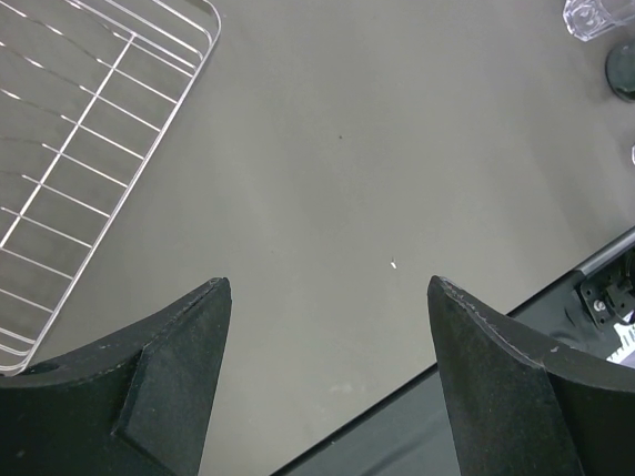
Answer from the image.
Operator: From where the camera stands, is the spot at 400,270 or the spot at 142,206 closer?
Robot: the spot at 142,206
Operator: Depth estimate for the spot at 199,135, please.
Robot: 16.6 in
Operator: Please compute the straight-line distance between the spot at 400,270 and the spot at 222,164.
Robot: 8.5 in
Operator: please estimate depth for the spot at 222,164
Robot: 16.8 in
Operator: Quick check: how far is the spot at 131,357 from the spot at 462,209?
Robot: 18.4 in
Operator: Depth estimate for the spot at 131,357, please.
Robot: 3.2 in
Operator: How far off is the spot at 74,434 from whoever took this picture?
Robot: 2.5 in
